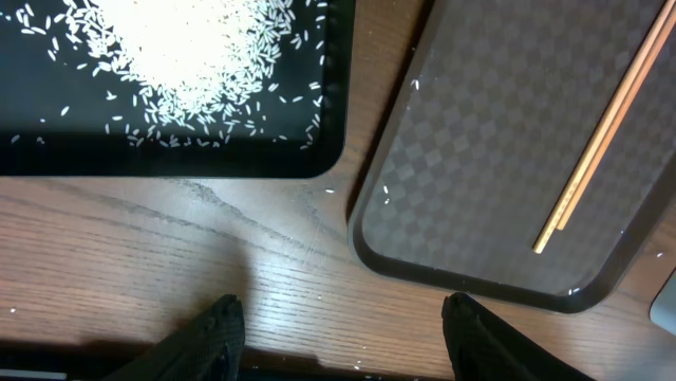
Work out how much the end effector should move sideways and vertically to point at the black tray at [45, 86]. 17.7 cm to the left, then 3.9 cm up
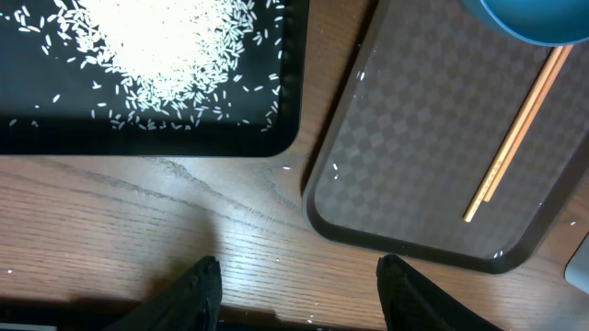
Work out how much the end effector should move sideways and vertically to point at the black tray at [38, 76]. 17.8 cm to the left, then 3.8 cm up
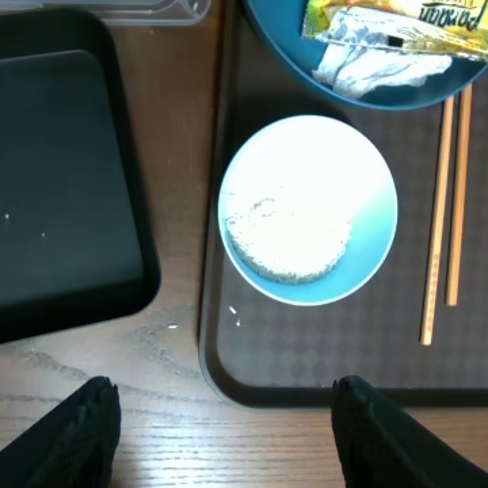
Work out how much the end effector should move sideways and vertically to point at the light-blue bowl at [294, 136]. 4.7 cm to the right, then 1.0 cm up
